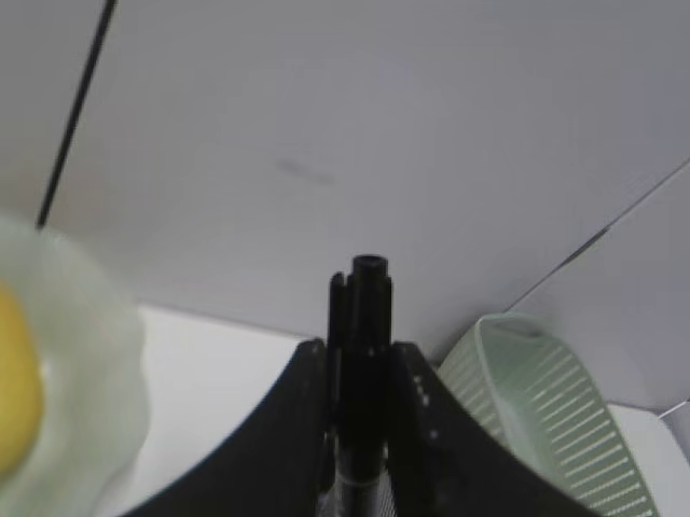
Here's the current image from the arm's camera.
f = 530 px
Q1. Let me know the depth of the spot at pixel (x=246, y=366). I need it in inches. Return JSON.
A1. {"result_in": 17.0}

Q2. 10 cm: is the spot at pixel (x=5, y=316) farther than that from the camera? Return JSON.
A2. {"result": true}

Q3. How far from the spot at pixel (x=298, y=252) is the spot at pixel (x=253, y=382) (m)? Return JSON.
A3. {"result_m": 0.114}

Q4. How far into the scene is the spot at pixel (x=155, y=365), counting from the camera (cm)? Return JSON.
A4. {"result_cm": 39.4}

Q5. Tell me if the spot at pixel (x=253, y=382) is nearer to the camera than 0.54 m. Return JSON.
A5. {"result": true}

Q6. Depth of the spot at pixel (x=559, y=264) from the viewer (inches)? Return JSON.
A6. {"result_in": 17.9}

